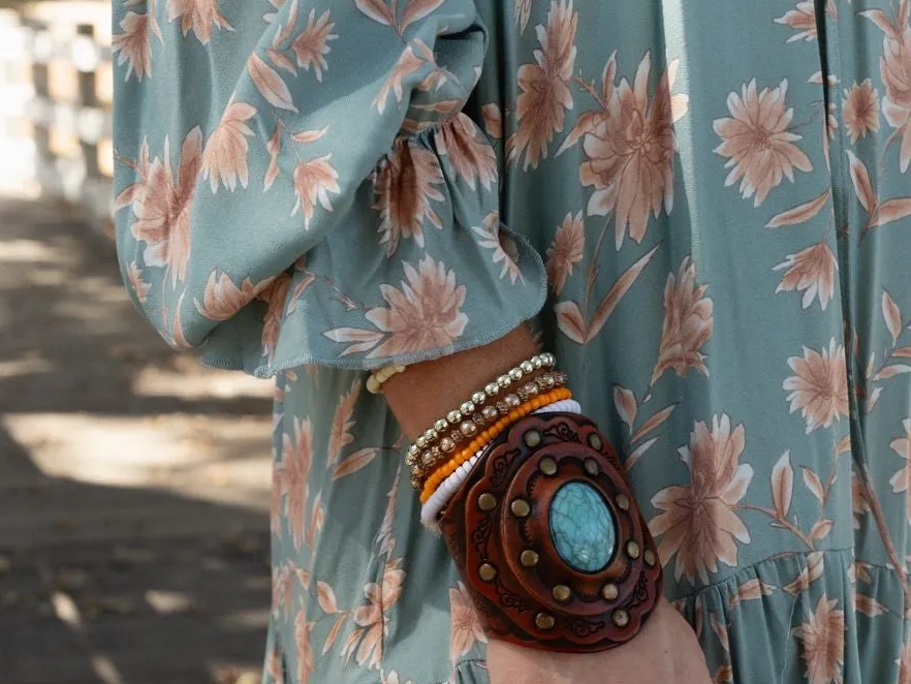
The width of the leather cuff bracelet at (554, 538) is 0.076m.
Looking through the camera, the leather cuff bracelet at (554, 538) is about 0.968m away.
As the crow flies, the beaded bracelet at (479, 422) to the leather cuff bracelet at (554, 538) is 0.047m.
